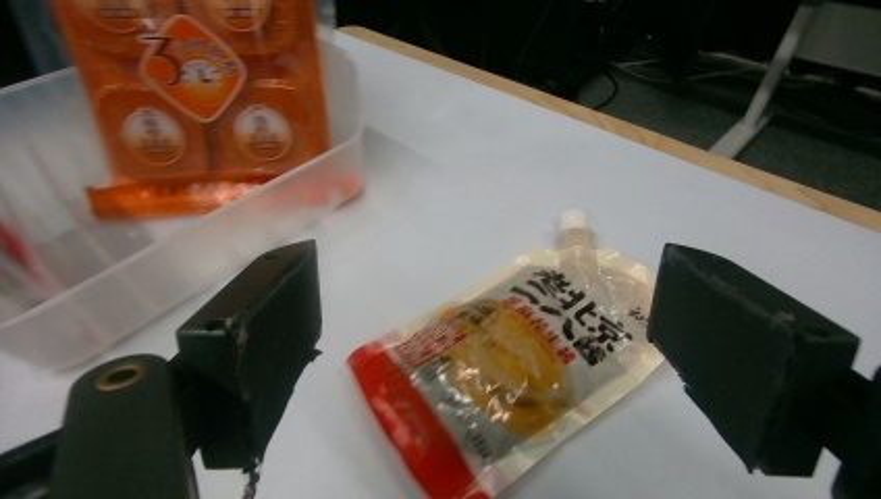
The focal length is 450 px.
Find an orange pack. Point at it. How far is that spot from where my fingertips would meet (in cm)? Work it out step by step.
Where the fingertips would meet: pixel (475, 275), depth ≈ 11.2 cm
Orange pack: pixel (200, 67), depth ≈ 27.2 cm
Ahead = object depth - fingertip depth = 27.2 - 11.2 = 16.0 cm
Right of the fingertips ≈ -15.4 cm
Down from the fingertips ≈ -11.7 cm
Total distance = sqrt(ahead^2 + right^2 + down^2) = sqrt(16.0^2 + (-15.4)^2 + (-11.7)^2) = 25.1 cm
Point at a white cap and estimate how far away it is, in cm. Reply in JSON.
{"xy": [574, 219], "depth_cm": 26.7}
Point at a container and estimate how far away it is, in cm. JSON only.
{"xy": [115, 271], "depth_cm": 21.4}
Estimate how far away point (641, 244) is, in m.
0.279
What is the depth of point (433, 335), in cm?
22.3
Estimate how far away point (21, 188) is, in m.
0.283
